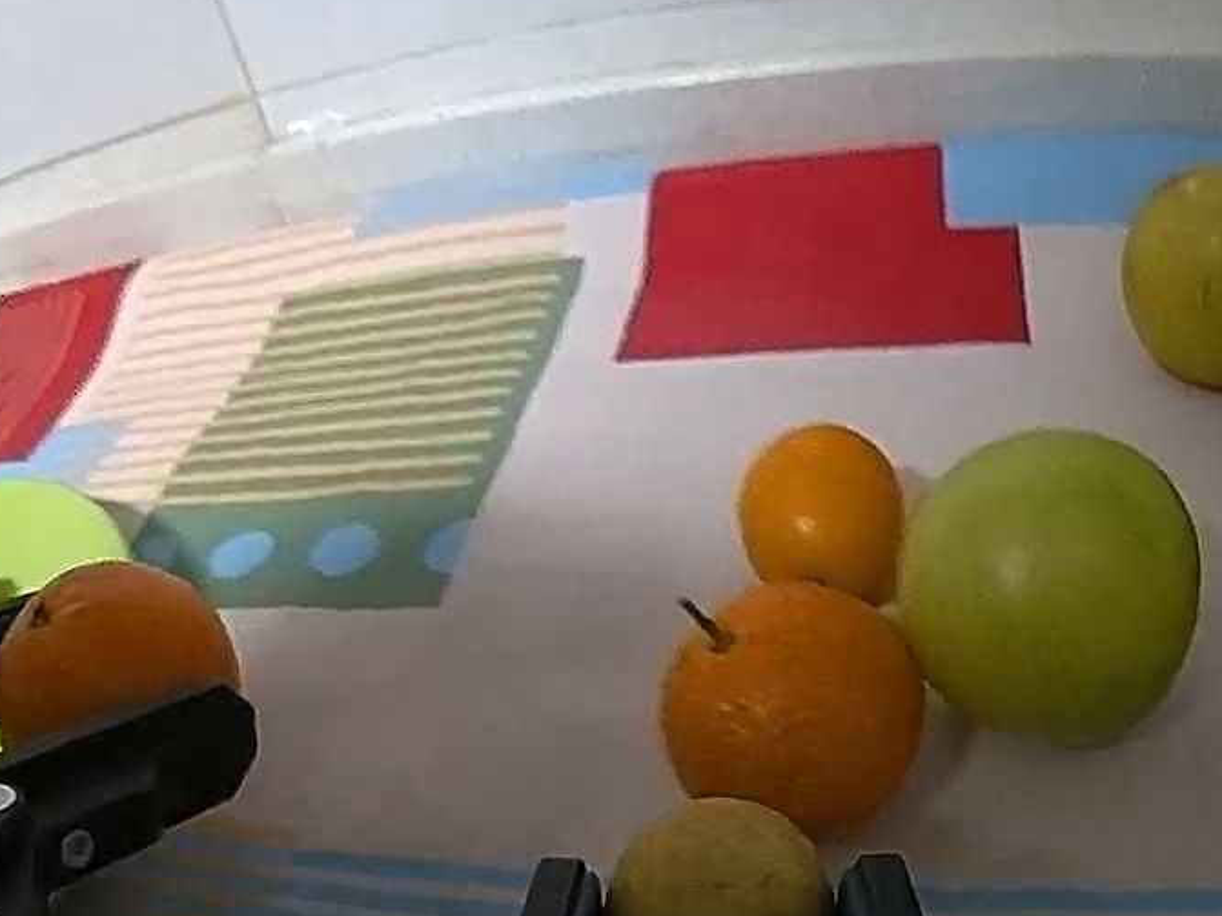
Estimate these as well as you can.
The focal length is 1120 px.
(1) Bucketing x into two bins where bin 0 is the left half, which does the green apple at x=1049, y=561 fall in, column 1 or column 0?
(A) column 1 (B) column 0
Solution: (A)
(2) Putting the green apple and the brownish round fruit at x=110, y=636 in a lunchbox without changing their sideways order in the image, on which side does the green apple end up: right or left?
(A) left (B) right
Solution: (B)
